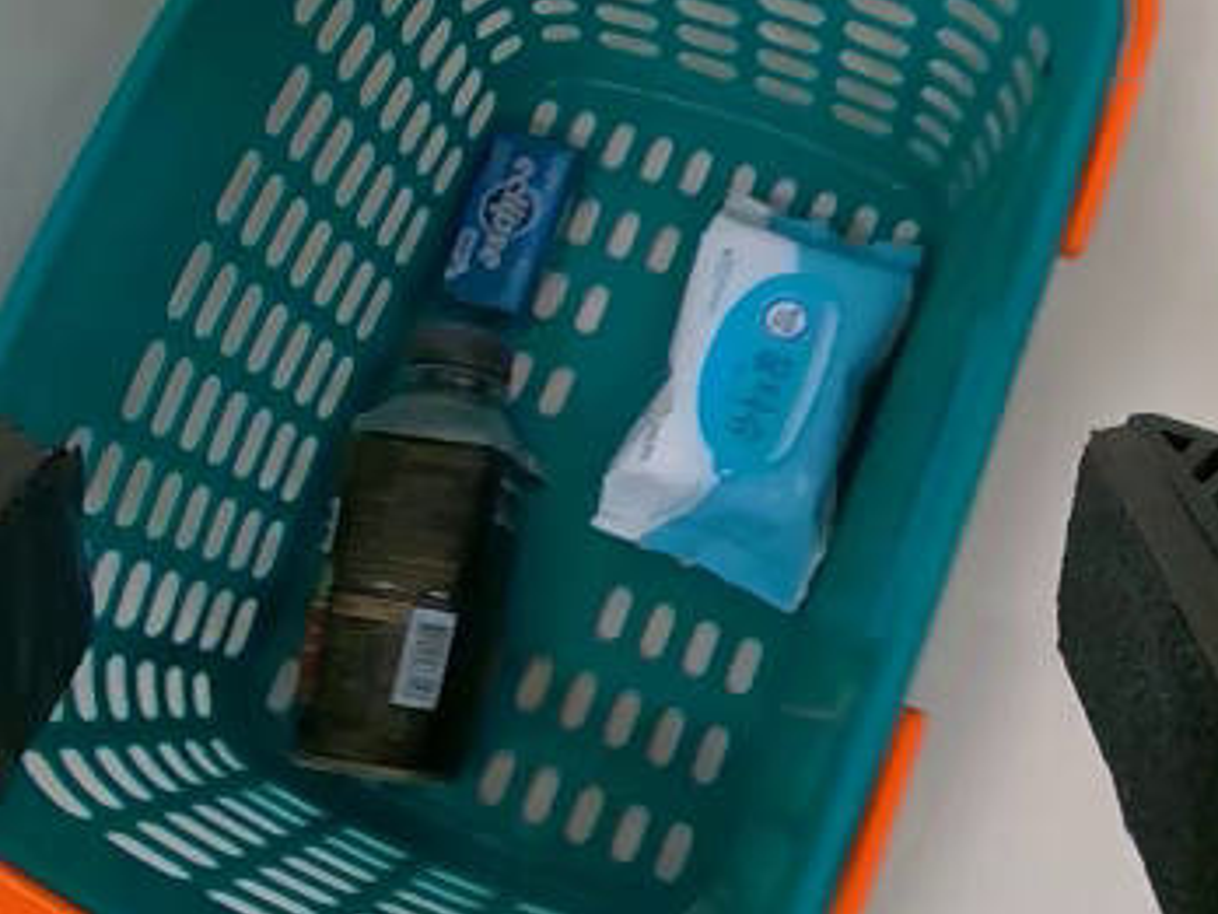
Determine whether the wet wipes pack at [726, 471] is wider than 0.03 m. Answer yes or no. Yes.
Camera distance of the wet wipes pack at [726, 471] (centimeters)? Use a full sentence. The depth of the wet wipes pack at [726, 471] is 49.5 cm.
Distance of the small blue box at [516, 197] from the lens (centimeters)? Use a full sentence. The distance between the lens and the small blue box at [516, 197] is 56.5 cm.
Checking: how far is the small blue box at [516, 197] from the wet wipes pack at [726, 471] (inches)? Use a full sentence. The direct distance between the small blue box at [516, 197] and the wet wipes pack at [726, 471] works out to 6.0 in.
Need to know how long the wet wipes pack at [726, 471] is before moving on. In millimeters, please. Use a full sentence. End to end, the wet wipes pack at [726, 471] spans about 138 mm.
